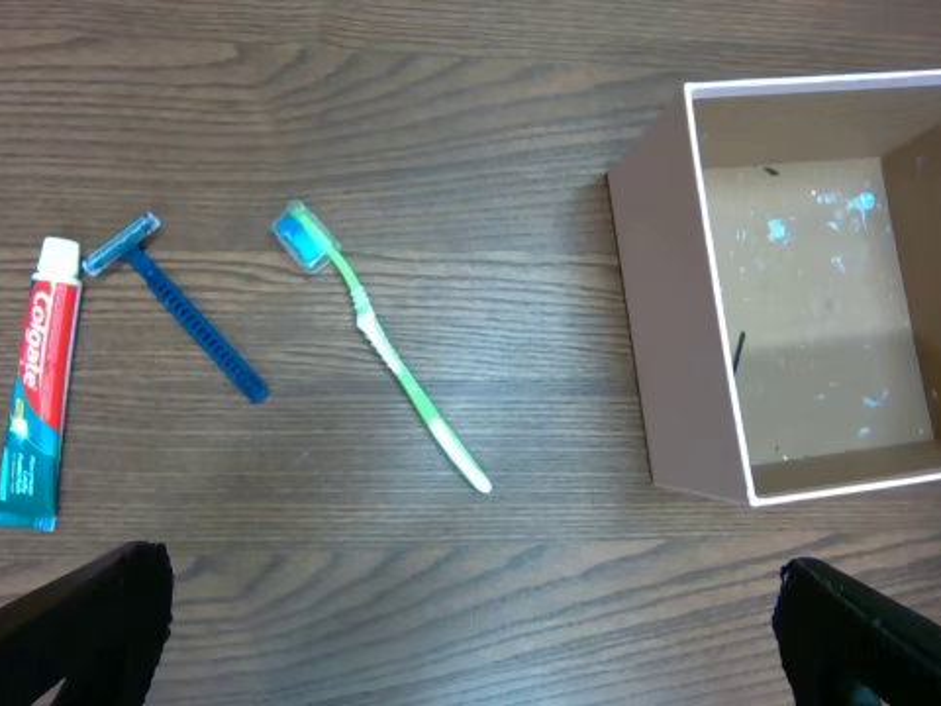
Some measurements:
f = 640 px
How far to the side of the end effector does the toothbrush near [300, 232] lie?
Left by 91 mm

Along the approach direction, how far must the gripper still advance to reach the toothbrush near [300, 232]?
Around 264 mm

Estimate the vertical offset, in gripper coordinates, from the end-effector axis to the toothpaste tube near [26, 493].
Down by 125 mm

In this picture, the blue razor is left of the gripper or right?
Left

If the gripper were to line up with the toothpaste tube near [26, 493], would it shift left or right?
Left

